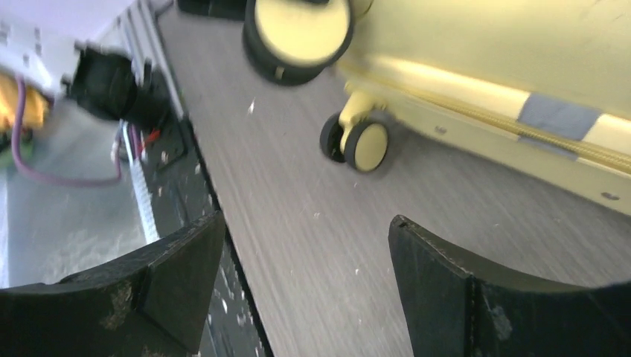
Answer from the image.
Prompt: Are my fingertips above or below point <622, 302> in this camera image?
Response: Above

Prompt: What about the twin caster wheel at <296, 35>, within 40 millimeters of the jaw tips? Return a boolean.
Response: False

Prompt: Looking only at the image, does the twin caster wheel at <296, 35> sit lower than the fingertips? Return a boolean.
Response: False

